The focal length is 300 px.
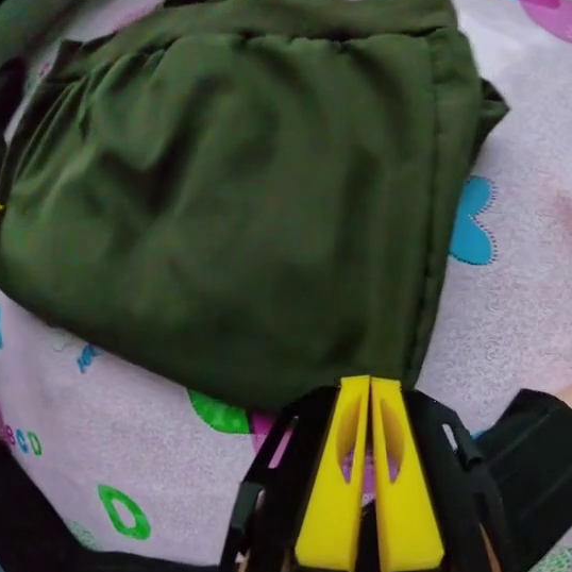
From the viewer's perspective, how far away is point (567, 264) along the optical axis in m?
0.146

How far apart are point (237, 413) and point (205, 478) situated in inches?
2.93

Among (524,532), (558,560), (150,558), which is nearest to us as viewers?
(524,532)

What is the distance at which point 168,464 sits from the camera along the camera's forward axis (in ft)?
0.758

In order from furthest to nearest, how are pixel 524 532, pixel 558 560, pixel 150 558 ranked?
pixel 150 558 > pixel 558 560 > pixel 524 532

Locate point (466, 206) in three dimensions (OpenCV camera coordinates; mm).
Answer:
(111, -58, 172)

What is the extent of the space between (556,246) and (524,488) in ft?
0.530

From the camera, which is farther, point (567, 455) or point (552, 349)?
point (552, 349)

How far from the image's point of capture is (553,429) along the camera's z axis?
10.4 cm

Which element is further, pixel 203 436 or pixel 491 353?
pixel 203 436

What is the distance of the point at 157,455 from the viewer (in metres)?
0.235

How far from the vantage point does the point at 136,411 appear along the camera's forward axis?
24.1 cm

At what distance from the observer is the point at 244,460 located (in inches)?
8.25

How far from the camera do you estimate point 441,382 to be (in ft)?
0.548

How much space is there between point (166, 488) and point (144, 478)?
28 mm

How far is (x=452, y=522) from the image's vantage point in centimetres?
4.4

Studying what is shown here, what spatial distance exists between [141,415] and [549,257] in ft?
1.127

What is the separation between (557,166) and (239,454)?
12.85 inches

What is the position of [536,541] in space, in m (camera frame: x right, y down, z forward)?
(0.129, 0.130, 0.077)

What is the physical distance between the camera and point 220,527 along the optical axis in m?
0.214

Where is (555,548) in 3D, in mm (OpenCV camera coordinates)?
(233, 222, 114)

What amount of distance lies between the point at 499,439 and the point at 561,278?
0.400 ft

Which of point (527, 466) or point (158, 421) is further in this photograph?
point (158, 421)
